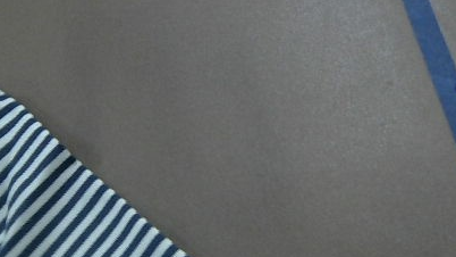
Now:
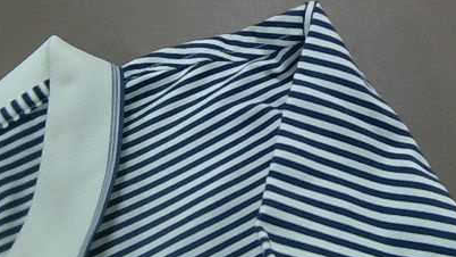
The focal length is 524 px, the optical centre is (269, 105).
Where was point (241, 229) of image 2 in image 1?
out of view
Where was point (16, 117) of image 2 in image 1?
out of view
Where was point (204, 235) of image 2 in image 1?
out of view
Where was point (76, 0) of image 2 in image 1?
out of view
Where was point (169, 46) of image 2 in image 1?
out of view
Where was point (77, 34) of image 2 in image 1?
out of view
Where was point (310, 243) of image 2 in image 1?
out of view
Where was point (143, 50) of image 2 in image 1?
out of view
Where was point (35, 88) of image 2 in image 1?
out of view
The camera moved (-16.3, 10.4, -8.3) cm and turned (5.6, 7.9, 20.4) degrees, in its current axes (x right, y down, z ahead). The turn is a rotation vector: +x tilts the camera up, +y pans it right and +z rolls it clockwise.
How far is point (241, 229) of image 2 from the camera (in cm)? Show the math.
In image 1: out of view, so can't triangulate
Depth ≈ 24.1 cm
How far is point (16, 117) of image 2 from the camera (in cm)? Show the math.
In image 1: out of view, so can't triangulate
Depth ≈ 27.6 cm
